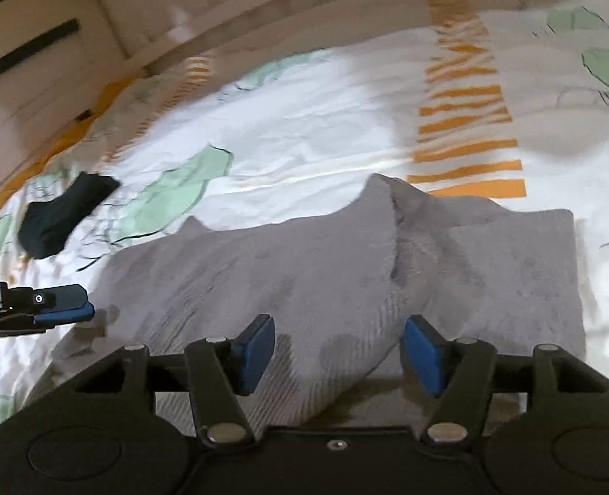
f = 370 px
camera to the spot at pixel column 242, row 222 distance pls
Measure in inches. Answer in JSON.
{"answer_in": 14.1}
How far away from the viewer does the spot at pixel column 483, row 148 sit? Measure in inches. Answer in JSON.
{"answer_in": 11.0}
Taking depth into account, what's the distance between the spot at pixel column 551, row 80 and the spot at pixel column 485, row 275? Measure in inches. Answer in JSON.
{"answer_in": 11.7}
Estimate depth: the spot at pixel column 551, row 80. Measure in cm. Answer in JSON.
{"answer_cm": 30.5}
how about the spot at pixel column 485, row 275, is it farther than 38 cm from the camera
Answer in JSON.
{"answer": false}
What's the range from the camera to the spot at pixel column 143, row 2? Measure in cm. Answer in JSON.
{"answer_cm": 112.5}
